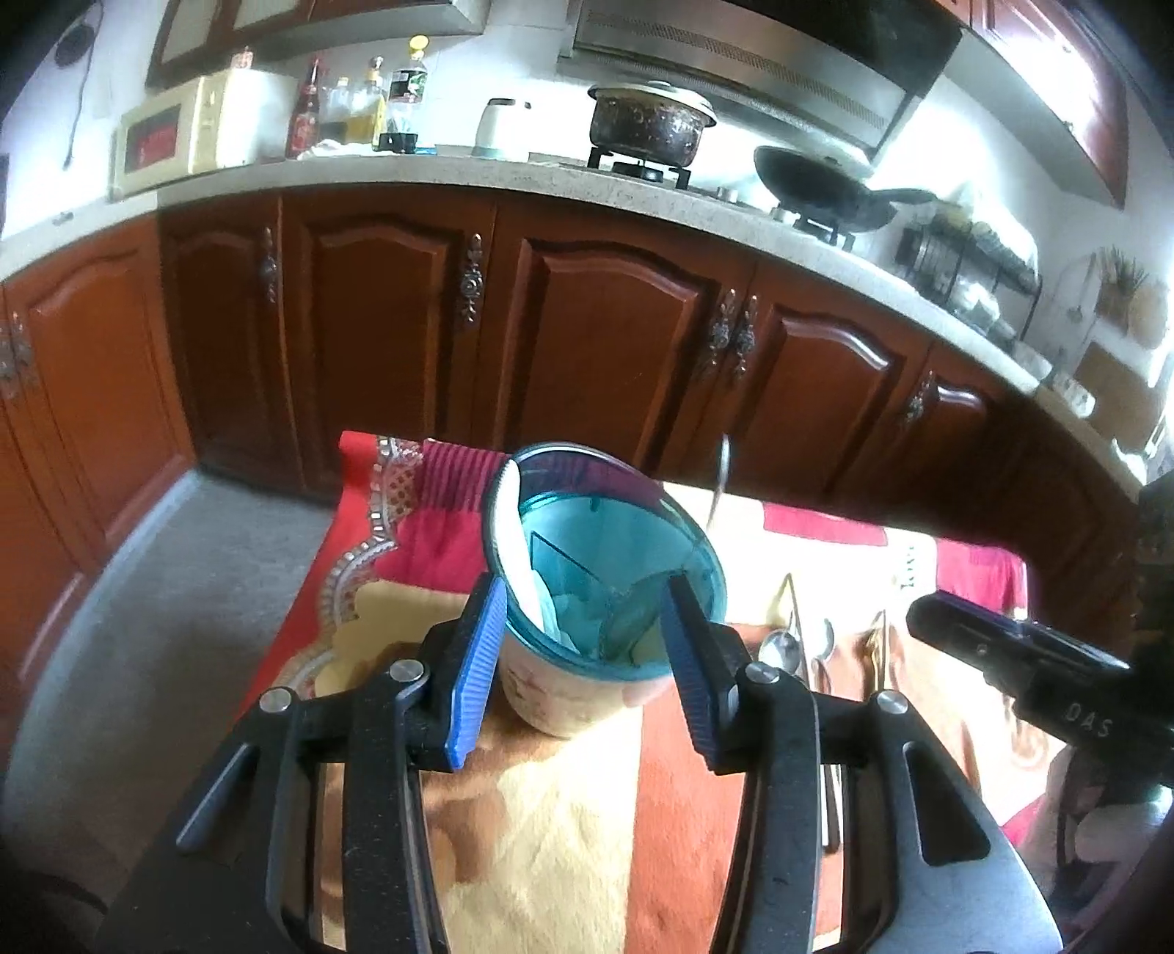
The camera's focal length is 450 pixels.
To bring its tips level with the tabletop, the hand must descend 17 cm.
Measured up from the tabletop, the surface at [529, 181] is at 28 cm.
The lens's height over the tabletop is 27 cm.
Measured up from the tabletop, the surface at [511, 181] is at 27 cm.
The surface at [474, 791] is 0 cm above the tabletop.
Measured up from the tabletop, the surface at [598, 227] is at 22 cm.
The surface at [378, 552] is 0 cm above the tabletop.
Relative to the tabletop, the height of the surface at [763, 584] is 2 cm.
